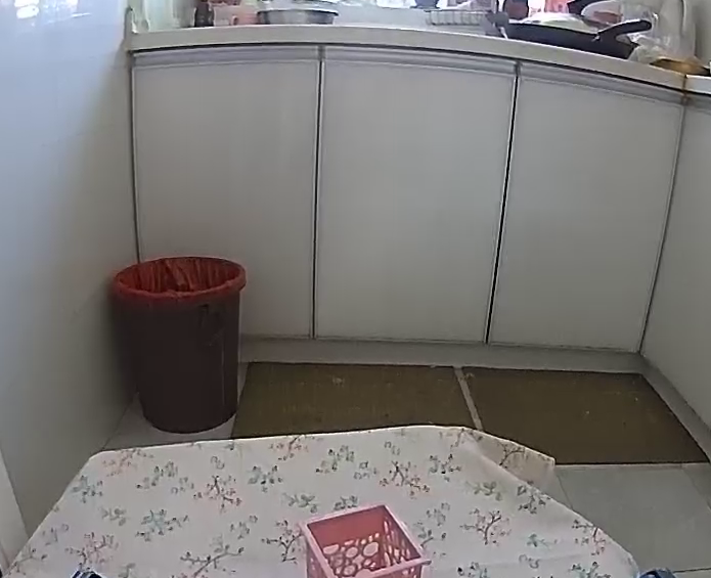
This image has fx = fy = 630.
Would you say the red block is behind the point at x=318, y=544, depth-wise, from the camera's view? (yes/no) No red block visible.
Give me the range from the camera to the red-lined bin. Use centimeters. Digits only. 113.8
